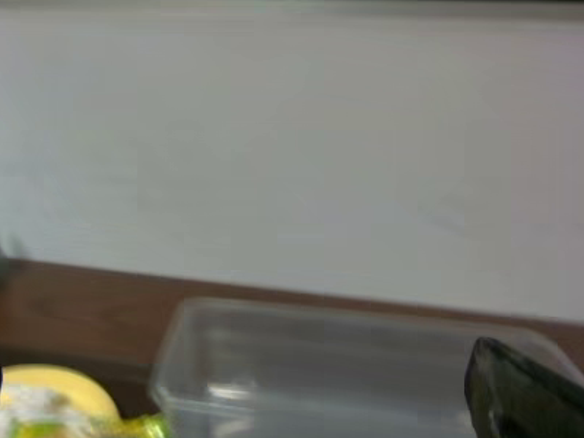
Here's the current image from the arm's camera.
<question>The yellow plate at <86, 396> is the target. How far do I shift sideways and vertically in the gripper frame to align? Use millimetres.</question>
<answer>132 millimetres to the left; 274 millimetres down</answer>
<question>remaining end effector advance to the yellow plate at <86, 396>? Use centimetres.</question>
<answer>About 25.2 centimetres</answer>
